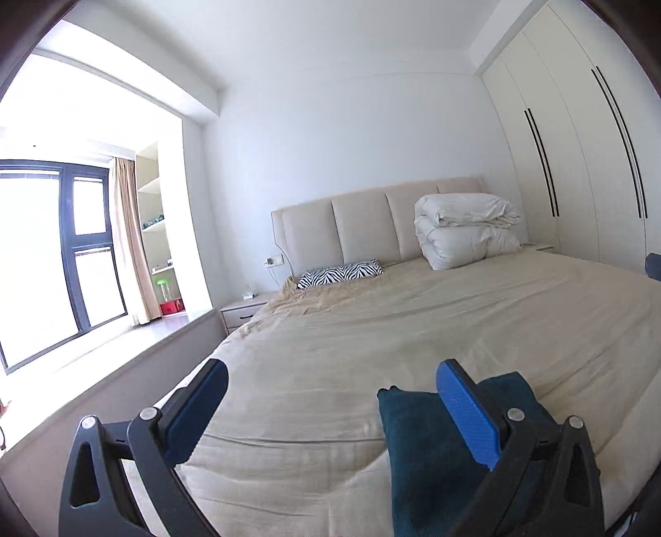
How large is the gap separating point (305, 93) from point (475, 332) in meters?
2.487

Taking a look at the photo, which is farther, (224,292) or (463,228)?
(224,292)

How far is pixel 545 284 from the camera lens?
70.1cm

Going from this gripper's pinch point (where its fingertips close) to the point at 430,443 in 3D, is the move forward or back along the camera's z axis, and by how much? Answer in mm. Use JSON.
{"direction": "forward", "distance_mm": 112}

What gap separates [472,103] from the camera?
1.744 m

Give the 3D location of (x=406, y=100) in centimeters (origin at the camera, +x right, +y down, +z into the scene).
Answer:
(70.8, -173.2, 184.6)

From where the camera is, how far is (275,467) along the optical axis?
0.975 feet

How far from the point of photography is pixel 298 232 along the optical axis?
6.961ft

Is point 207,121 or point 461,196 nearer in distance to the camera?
point 461,196

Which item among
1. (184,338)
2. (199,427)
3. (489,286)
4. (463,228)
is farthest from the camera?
(184,338)

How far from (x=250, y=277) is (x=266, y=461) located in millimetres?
2254

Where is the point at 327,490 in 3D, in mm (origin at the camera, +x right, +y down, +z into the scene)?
(-5, 265, 249)

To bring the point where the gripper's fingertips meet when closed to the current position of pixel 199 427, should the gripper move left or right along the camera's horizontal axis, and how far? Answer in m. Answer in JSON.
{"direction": "left", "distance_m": 0.049}

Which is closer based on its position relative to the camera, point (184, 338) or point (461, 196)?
point (461, 196)

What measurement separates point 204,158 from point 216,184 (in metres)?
0.362

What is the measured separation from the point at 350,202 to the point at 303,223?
0.438 m

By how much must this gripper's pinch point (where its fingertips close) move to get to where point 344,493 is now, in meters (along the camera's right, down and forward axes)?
(0.016, 0.227, 0.109)

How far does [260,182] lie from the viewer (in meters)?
2.211

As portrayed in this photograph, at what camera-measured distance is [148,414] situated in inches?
2.39

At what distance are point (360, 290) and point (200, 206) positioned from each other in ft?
5.842

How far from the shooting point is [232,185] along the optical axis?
2.259 meters

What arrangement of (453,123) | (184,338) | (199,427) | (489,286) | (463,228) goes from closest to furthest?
(199,427)
(489,286)
(463,228)
(184,338)
(453,123)

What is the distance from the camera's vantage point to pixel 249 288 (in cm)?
244.9

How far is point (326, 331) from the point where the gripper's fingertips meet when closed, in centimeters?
74.1

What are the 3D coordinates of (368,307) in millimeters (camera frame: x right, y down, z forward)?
(151, 94, 1033)

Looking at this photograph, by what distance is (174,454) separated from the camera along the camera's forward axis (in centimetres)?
5.5

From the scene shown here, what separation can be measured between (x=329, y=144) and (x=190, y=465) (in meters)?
2.364
